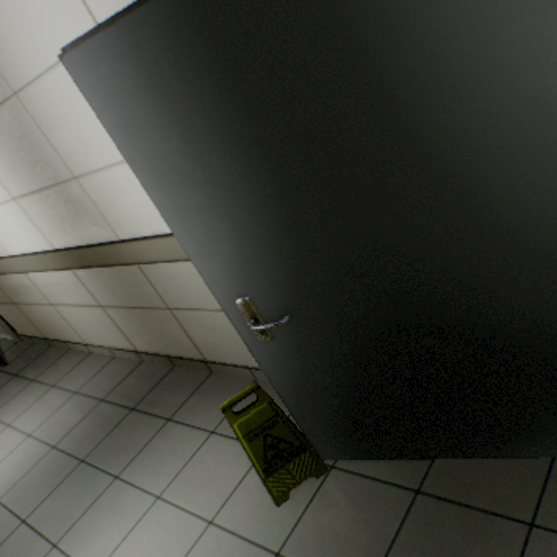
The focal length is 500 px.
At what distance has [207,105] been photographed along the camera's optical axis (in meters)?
1.60

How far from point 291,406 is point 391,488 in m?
0.60

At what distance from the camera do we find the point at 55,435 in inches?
163

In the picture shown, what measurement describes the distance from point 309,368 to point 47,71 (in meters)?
1.94

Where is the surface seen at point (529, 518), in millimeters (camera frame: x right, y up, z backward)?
(981, -937, -1779)

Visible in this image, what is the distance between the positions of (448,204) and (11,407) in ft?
16.1

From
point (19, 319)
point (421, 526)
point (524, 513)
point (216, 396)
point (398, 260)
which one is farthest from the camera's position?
point (19, 319)

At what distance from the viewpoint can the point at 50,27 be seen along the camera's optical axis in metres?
2.46

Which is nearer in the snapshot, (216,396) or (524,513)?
(524,513)

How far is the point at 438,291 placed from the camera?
167 cm

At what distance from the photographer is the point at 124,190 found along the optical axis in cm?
296

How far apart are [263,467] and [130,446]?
4.89ft

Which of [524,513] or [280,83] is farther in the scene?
[524,513]

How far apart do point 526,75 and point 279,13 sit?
25.3 inches

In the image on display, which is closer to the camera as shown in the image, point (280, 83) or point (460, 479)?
point (280, 83)

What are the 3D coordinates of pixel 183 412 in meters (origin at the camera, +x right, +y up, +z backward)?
(-0.66, -0.96, -3.54)

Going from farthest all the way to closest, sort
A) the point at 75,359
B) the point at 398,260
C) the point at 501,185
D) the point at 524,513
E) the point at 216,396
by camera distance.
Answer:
the point at 75,359 → the point at 216,396 → the point at 524,513 → the point at 398,260 → the point at 501,185

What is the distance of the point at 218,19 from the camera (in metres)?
1.45

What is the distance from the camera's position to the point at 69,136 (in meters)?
2.94

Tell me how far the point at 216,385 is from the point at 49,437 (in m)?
1.59

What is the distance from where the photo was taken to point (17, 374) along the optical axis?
5699mm

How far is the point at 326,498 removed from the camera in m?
2.32

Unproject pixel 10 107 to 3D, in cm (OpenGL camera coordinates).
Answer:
(-150, 94, -312)
